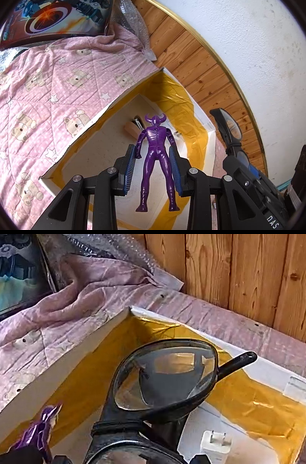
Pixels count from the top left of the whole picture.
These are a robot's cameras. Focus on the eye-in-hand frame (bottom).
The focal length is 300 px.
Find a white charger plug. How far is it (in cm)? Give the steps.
Position in the image: (215, 446)
Opposite edges: (199, 446), (228, 454)
Size in the image = √((228 - 199)² + (454 - 446)²) = 30 px
Real size ≈ 3.1 cm
Distance from the camera = focal length × real size / size in the image = 300 × 3.1 / 30 = 31.0 cm
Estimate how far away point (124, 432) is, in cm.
11.9
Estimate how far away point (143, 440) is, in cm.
11.3
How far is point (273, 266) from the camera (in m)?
0.391
